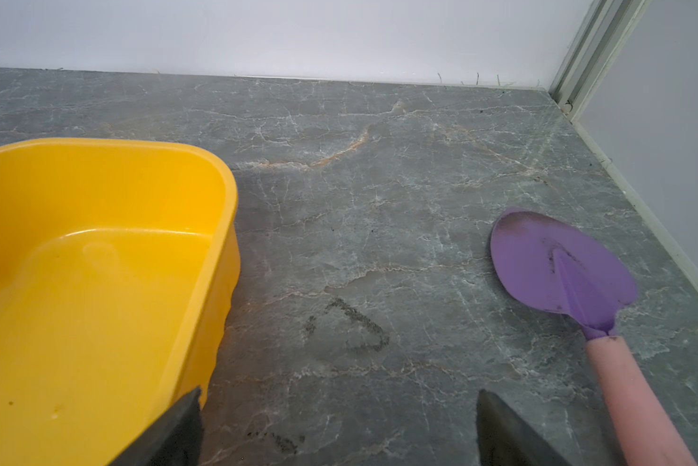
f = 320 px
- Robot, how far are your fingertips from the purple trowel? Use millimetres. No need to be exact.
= 165
